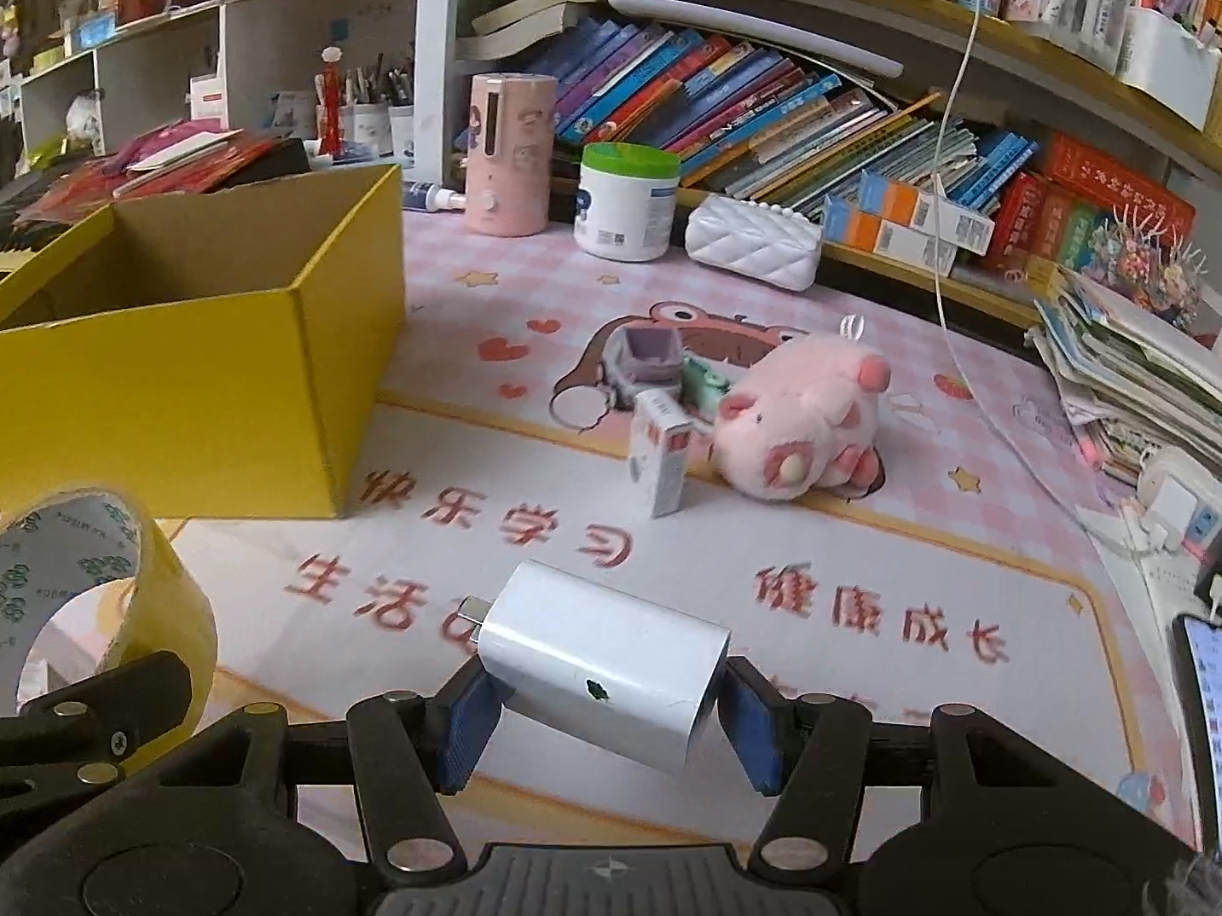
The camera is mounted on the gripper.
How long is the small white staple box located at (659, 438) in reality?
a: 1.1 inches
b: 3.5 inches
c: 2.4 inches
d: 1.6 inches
c
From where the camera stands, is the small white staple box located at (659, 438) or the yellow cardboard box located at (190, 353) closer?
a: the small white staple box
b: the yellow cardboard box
b
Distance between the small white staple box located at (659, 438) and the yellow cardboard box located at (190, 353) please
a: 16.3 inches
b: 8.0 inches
b
